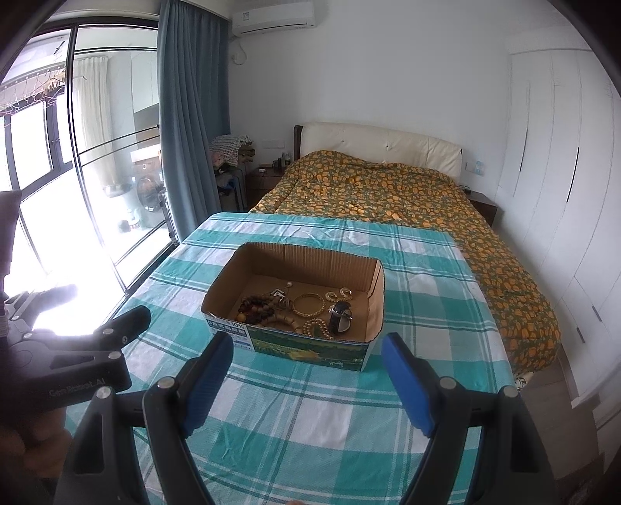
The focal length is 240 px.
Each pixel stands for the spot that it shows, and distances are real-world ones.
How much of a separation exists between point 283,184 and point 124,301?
64.95 inches

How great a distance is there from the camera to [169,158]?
1.46 metres

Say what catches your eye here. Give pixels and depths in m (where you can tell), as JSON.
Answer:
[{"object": "bed", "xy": [388, 198], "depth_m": 1.724}, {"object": "glass doors", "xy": [100, 155]}]

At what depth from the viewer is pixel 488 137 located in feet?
5.67

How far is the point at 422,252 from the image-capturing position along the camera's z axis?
2.088 feet

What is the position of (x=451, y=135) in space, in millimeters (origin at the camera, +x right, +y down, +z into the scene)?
(1518, -1389, 1868)

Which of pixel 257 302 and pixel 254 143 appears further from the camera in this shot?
pixel 254 143

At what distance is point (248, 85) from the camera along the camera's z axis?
6.481ft

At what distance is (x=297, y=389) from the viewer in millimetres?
341

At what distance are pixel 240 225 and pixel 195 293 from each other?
33.4cm

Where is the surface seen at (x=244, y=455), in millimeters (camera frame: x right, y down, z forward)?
(-85, 260, 249)

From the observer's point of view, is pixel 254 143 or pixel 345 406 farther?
pixel 254 143

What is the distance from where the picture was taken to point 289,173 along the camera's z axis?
82.28 inches

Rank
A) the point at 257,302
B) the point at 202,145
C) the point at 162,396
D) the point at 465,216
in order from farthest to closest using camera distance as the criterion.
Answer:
the point at 202,145
the point at 465,216
the point at 257,302
the point at 162,396

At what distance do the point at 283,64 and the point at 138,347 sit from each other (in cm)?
266.7

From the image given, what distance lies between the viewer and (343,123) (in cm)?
202.8

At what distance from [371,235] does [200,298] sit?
0.51 meters

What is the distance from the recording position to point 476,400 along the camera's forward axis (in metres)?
0.07
